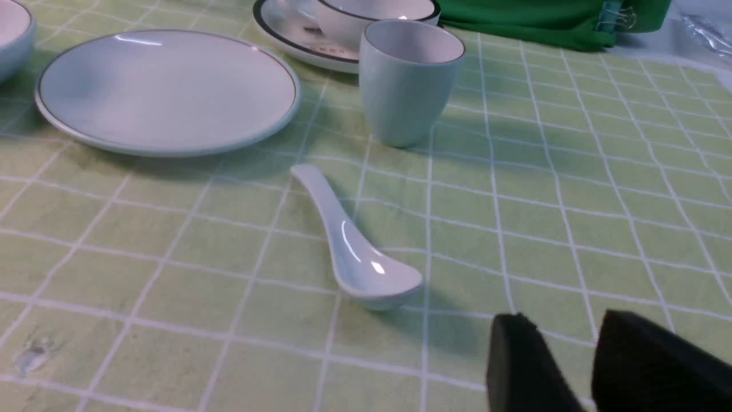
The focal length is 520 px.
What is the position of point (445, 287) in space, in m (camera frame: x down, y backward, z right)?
(0.042, -0.303, 0.041)

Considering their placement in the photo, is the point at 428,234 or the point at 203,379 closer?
the point at 203,379

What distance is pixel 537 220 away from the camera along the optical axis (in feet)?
1.196

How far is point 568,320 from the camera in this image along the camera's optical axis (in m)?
0.300

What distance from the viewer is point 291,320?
0.269 metres

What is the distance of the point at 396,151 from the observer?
1.316 ft

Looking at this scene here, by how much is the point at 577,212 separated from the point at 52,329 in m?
0.332

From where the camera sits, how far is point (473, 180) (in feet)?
1.275

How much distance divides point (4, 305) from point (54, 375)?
51 millimetres

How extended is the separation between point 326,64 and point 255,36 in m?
0.100

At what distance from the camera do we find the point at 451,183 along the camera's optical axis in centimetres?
38.0

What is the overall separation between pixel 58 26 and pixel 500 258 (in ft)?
1.415

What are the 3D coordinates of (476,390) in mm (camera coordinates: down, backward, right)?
(86, -255, 49)

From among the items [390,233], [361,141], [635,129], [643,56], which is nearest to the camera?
[390,233]

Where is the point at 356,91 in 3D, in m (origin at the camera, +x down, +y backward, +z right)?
(-0.110, -0.460, -0.018)

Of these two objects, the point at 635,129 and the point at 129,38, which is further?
the point at 635,129

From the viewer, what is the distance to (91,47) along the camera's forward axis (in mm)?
408

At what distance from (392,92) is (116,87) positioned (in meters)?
0.208

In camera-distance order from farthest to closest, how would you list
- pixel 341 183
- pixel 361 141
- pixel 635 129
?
pixel 635 129 > pixel 361 141 > pixel 341 183

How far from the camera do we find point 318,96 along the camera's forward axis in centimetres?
44.2

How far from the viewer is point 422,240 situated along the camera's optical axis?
330 mm

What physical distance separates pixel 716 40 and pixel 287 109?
2.144 feet

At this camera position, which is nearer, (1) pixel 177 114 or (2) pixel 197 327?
(2) pixel 197 327
